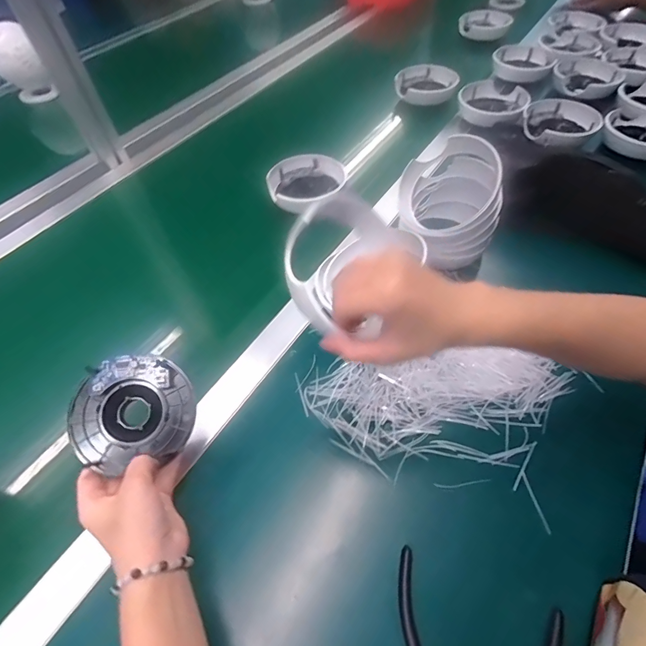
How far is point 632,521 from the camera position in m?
0.33

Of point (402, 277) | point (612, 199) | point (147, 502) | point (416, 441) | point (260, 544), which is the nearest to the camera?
point (402, 277)

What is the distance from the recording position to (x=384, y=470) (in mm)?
361

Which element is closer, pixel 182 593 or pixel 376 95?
pixel 182 593

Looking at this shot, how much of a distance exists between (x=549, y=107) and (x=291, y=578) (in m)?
0.80

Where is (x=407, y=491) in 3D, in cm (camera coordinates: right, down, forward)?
(7.6, 15.3, 35.1)

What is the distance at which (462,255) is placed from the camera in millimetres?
484

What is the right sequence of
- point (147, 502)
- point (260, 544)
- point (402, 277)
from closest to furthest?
point (402, 277) → point (147, 502) → point (260, 544)

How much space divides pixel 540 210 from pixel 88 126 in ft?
2.33

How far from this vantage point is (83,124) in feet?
2.09

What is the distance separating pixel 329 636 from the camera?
0.30 metres

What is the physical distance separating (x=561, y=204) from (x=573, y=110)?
263 millimetres

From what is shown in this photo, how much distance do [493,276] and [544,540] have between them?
1.275 feet

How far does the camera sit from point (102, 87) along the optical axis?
5.716 feet

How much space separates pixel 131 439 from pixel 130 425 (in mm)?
12

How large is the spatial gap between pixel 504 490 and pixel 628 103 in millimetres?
675

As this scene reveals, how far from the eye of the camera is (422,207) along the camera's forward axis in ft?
1.79

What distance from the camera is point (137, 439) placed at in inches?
13.27

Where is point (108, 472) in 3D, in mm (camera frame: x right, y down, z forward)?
(-180, 126, 326)

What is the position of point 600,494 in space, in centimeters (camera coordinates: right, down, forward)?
(24.2, 15.0, 33.9)

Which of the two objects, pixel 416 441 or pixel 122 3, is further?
pixel 122 3

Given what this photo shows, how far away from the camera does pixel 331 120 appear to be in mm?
1760

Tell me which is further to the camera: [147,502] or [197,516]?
[197,516]
